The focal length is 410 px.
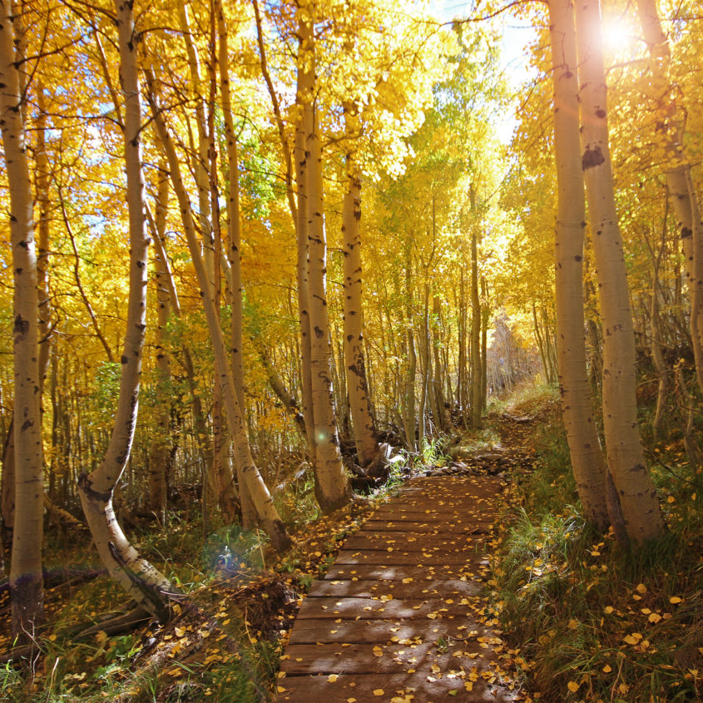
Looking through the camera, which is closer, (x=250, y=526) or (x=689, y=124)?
(x=689, y=124)

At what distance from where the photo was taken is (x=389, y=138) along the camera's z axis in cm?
532

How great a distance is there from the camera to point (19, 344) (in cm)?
394

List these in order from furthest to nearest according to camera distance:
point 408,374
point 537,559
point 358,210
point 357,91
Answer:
point 408,374 → point 358,210 → point 357,91 → point 537,559

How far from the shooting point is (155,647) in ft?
10.3

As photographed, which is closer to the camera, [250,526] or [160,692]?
[160,692]

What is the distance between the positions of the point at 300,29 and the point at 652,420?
23.9 ft

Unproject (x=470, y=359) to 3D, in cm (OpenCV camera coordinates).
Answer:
(404, 28, 1376)

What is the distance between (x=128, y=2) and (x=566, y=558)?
5.64 metres

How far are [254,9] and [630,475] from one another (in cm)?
636

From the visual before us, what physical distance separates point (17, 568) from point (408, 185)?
26.7 ft

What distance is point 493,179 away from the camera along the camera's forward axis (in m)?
11.7

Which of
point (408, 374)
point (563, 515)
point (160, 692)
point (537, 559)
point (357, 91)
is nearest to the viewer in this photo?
point (160, 692)

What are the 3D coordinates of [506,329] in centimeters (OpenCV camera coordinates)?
(1059, -148, 2773)

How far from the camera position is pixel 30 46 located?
18.6 ft

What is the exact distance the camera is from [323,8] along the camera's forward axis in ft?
15.5

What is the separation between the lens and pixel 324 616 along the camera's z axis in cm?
297

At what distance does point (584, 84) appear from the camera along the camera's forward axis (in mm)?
2992

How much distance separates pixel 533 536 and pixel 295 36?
596 cm

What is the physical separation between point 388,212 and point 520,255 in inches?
160

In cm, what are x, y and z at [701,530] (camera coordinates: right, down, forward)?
(237, 121, 274)

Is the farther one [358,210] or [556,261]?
[358,210]

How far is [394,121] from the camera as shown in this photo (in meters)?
5.28
